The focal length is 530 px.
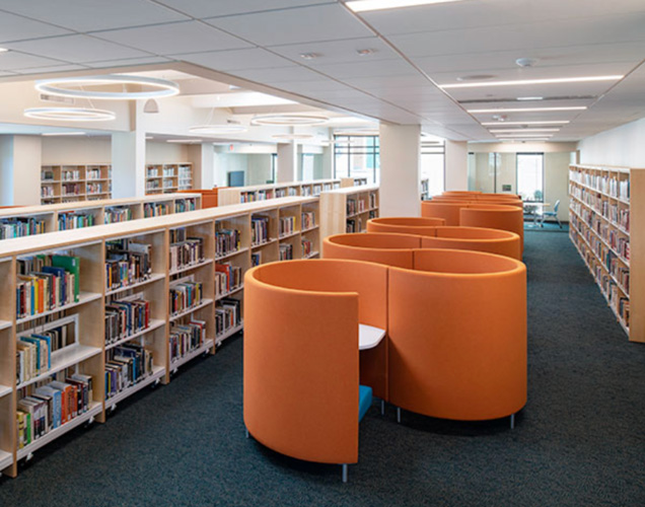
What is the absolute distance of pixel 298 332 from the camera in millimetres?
3426

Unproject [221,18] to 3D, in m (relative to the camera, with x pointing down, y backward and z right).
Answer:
(-1.38, -3.14, -0.59)

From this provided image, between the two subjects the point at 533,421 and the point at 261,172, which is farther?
the point at 261,172

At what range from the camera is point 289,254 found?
766cm

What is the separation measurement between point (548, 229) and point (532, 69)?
14876mm

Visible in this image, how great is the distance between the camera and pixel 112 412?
4.36m

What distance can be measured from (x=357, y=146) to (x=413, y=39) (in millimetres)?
21677

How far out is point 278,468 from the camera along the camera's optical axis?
3586 mm

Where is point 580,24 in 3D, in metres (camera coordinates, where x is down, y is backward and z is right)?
(-1.39, -3.26, 1.57)

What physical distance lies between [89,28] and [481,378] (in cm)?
354

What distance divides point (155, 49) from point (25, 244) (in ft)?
5.44

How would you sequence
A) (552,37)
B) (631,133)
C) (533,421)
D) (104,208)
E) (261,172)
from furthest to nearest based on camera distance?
1. (261,172)
2. (631,133)
3. (104,208)
4. (533,421)
5. (552,37)

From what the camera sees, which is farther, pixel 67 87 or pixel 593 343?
pixel 67 87

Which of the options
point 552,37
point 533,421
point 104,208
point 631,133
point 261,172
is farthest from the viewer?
point 261,172

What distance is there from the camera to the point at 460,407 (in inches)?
155

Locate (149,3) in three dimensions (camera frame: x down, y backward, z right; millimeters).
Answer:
(-1328, -2840, -918)

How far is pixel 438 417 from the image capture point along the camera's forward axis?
13.2ft

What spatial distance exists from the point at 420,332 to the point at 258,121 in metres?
9.28

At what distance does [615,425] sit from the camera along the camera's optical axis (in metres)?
4.23

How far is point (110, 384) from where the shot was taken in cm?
432

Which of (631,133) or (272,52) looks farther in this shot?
(631,133)

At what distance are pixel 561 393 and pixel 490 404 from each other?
4.10 ft

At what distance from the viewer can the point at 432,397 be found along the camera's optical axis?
4.00 meters
